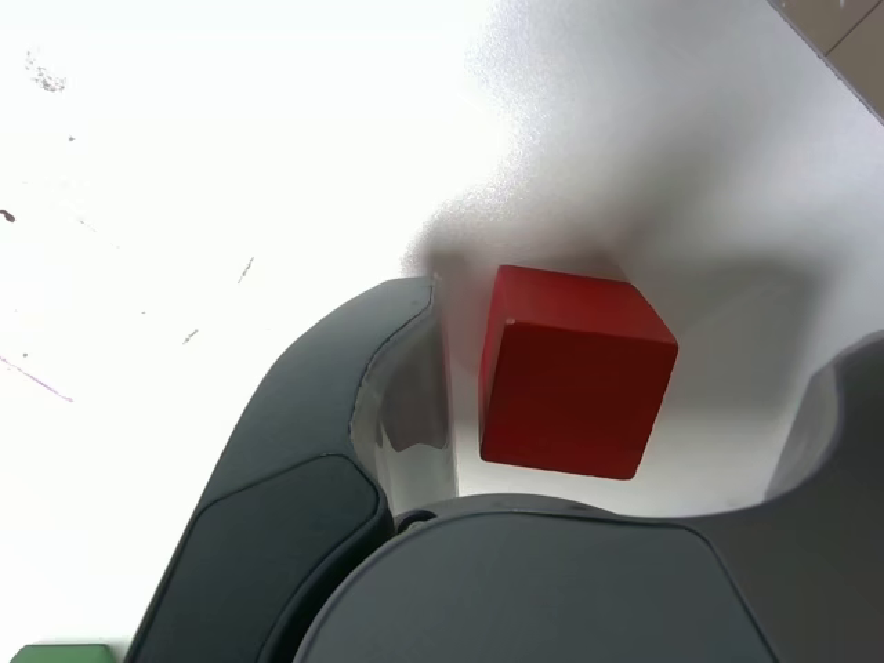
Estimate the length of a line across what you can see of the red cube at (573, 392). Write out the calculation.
Real size ≈ 5.3 cm
Endpoints: (562, 472), (590, 278)
Apparent size = √((590 − 562)² + (472 − 278)²) = 196 px
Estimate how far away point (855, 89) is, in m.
0.130
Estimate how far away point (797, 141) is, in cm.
13.6
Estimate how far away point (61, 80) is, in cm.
13.9
